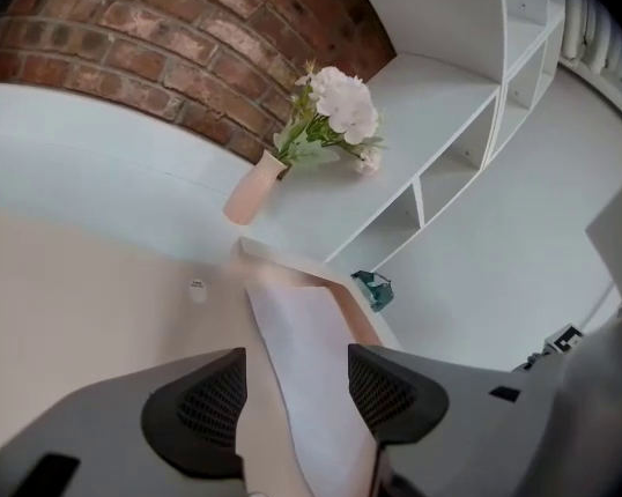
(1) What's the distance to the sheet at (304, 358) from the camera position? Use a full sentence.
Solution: The picture puts the sheet at (304, 358) at a depth of 0.182 m.
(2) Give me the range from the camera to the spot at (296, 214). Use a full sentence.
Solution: The camera sees the spot at (296, 214) at a depth of 0.340 m.
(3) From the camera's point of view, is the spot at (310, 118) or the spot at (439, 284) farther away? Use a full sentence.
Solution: Seen from the camera, of the spot at (439, 284) and the spot at (310, 118) the further one is the spot at (439, 284).
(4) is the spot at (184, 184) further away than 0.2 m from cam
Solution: Yes
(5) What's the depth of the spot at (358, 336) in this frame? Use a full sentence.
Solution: The distance between the lens and the spot at (358, 336) is 0.241 m.
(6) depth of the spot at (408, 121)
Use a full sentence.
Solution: Seen from the camera, the spot at (408, 121) lies at a depth of 0.233 m.
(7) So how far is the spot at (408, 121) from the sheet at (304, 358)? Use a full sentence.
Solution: The sheet at (304, 358) lies at a distance from the spot at (408, 121) of about 0.377 m.
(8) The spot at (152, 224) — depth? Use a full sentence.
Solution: In camera coordinates, the spot at (152, 224) has a depth of 0.163 m.
